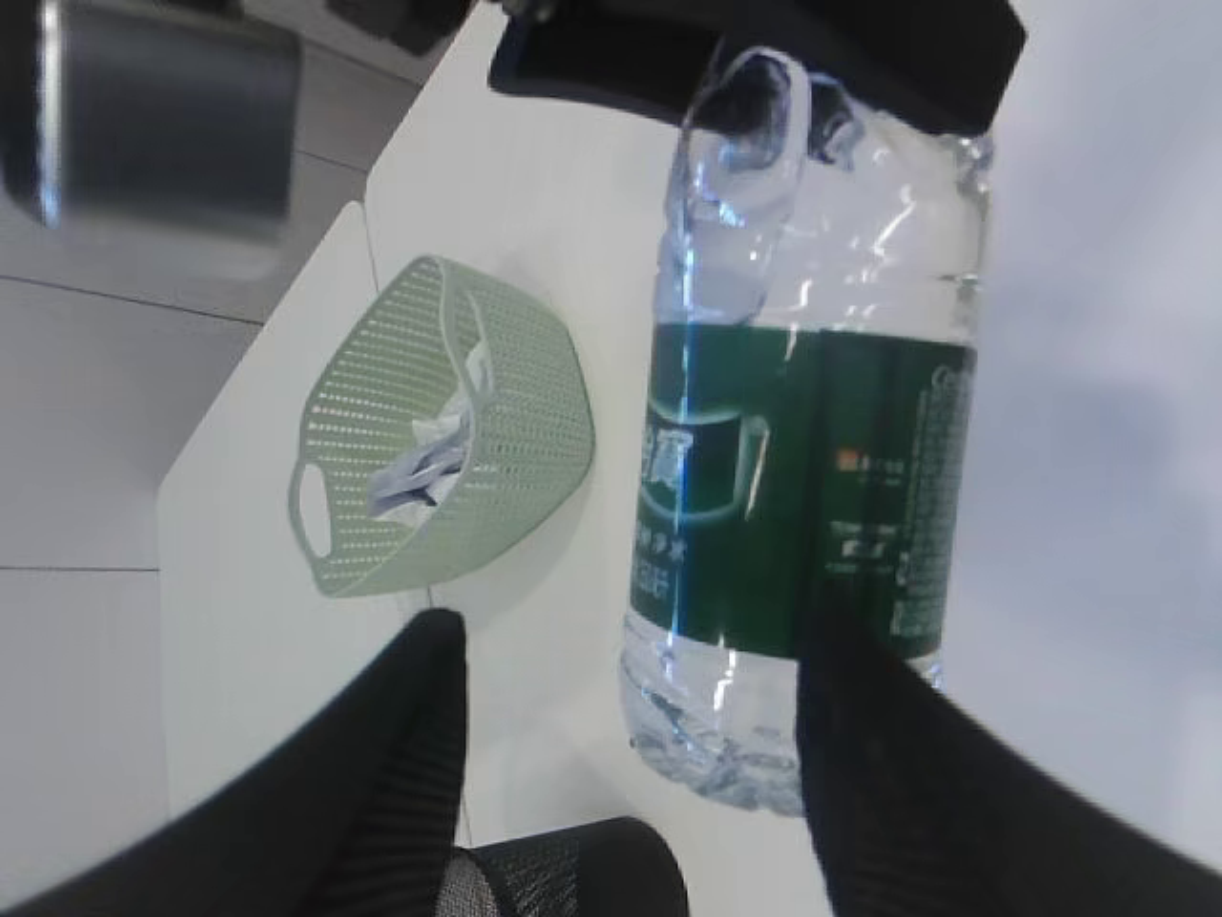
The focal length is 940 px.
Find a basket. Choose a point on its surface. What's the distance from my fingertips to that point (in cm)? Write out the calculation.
Where the fingertips would meet: at (630, 674), depth ≈ 12.0 cm
Basket: at (401, 362), depth ≈ 62.0 cm
Ahead = object depth - fingertip depth = 62.0 - 12.0 = 50.0 cm
Right of the fingertips ≈ -14.2 cm
Down from the fingertips ≈ -7.5 cm
Total distance = √(ahead² + right² + down²) = √(50.0² + (-14.2)² + (-7.5)²) = 52.5 cm
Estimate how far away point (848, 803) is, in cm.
9.8
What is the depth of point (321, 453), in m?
0.641
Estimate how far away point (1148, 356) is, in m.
0.322
